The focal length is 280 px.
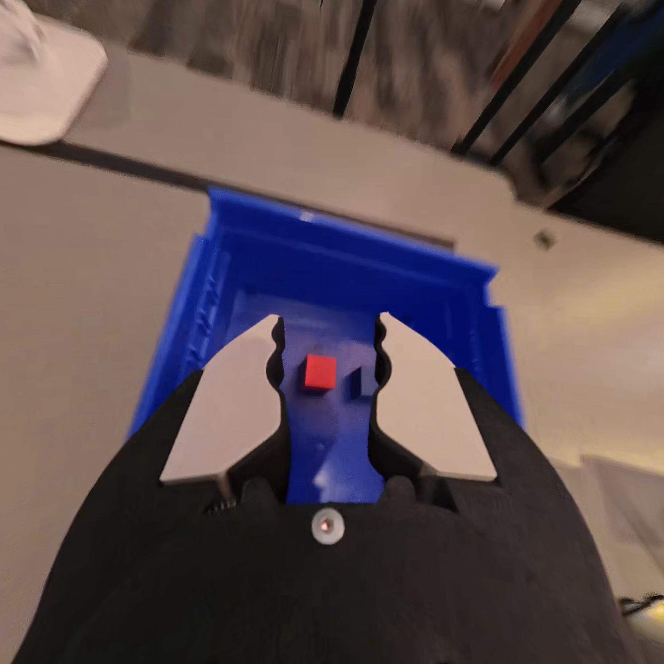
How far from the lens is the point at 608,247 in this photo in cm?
53.3

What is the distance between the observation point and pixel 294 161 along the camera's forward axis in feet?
1.100

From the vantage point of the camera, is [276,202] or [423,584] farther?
[276,202]

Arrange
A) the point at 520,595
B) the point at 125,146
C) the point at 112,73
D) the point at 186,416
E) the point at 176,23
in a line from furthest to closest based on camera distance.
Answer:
the point at 176,23
the point at 112,73
the point at 125,146
the point at 186,416
the point at 520,595

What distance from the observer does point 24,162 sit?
0.805ft

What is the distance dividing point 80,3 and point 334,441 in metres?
2.269

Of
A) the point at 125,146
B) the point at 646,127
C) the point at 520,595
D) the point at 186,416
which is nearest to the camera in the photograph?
the point at 520,595

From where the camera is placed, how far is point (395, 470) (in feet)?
0.232

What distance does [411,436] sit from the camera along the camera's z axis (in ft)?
0.232

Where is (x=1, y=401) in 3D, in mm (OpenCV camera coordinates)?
(-222, 47, 187)

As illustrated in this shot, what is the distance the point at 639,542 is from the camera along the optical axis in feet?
1.072

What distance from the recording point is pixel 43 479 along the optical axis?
18.0 centimetres

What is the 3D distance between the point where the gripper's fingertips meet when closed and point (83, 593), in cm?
11.8

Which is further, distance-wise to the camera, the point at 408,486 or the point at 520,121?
the point at 520,121

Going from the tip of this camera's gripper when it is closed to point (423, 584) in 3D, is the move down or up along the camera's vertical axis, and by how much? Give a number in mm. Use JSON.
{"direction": "down", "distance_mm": 46}

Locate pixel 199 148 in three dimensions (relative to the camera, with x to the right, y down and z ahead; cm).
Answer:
(-14.4, -19.9, 30.3)

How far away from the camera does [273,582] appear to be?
44mm

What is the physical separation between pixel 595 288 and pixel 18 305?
733mm

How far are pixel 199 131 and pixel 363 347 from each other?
300 millimetres

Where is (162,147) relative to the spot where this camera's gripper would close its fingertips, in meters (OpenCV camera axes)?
(-0.175, -0.186, 0.145)

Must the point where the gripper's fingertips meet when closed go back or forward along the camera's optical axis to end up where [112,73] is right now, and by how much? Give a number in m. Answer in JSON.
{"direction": "forward", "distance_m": 0.159}

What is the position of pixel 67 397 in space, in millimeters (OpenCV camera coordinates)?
(-188, 46, 198)

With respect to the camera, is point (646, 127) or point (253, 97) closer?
point (253, 97)

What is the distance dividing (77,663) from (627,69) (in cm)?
244.3

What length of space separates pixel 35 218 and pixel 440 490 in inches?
13.63

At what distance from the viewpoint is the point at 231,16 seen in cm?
156.8

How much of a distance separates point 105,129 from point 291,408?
1.088ft
